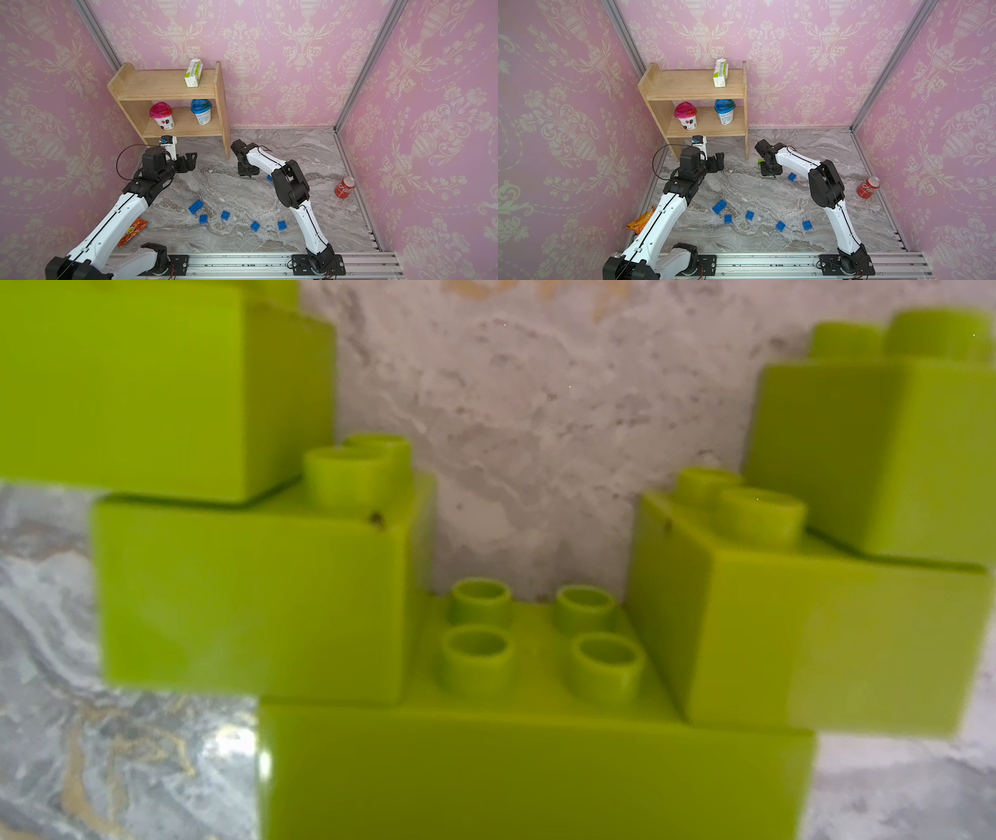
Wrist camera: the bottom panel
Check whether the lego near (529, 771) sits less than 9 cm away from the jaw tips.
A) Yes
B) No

A

